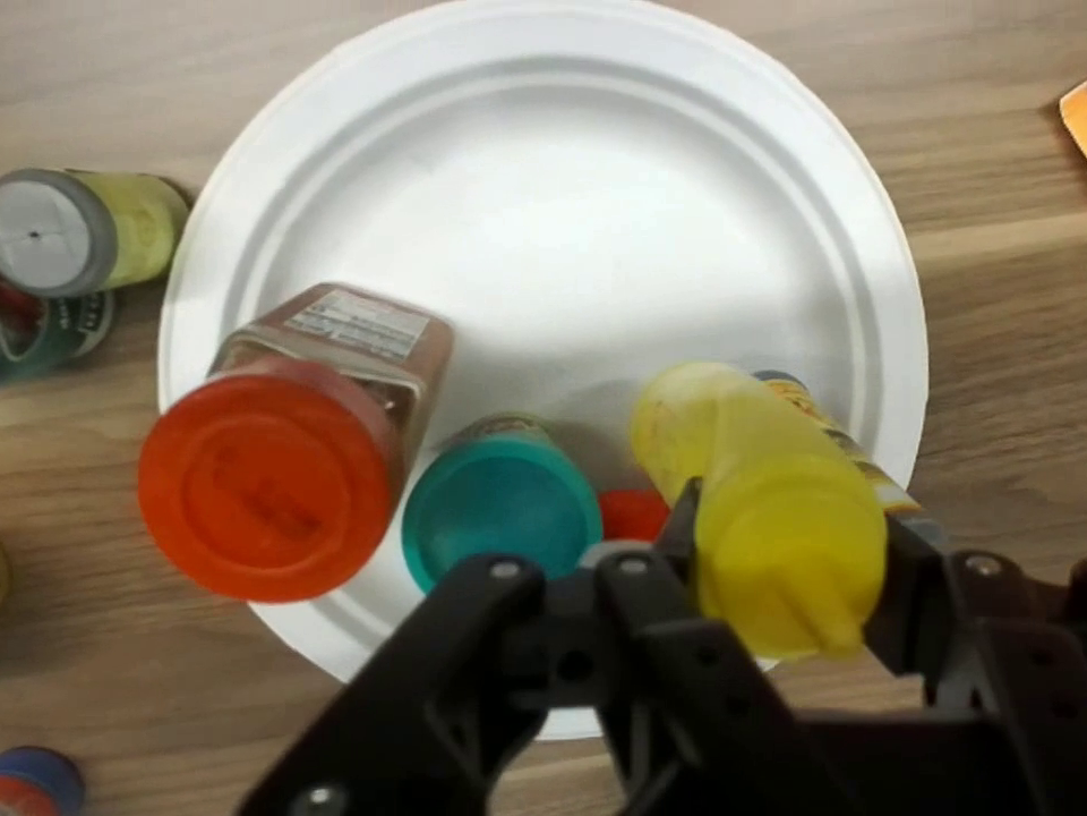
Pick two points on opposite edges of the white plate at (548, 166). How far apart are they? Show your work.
True span ≈ 19.4 cm
Edge pixels: (215, 171), (920, 299)
Span in the image = √((920 − 215)² + (299 − 171)²) = 717 px
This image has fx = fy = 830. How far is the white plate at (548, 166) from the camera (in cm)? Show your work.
Distance from the camera = focal length × true span ÷ span in the image = 830 × 19.4 ÷ 717 = 22.5 cm
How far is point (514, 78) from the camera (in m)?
0.215
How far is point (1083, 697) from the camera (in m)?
0.090
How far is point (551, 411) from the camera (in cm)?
25.6
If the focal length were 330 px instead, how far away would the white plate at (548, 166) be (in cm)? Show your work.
Distance from the camera = focal length × true span ÷ span in the image = 330 × 19.4 ÷ 717 = 8.9 cm
